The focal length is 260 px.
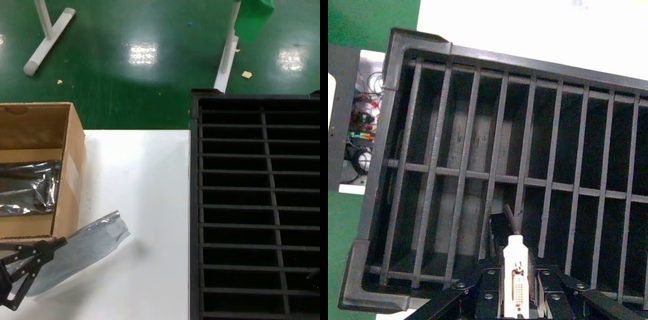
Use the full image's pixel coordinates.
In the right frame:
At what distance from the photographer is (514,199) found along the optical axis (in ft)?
1.203

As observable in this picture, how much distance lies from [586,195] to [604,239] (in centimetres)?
9.7

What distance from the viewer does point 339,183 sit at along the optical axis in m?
0.904

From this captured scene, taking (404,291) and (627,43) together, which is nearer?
(404,291)

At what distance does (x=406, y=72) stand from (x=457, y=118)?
0.145 meters

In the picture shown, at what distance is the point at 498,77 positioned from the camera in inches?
14.30

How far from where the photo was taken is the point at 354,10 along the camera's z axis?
4.101ft

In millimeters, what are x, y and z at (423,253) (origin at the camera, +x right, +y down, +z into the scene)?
(-84, 123, 343)

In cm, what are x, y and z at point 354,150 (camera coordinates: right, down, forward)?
(-52.9, -3.8, 104.9)

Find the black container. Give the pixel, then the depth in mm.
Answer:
(403, 120), 384 mm

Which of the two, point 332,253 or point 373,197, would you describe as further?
point 332,253

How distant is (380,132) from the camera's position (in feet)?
1.057

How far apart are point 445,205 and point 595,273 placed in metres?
0.261

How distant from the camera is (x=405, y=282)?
34.0 cm

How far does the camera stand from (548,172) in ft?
1.169

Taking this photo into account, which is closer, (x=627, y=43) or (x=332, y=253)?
(x=627, y=43)

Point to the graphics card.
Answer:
(515, 283)

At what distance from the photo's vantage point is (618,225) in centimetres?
37.1

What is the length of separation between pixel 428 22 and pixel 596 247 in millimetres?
486
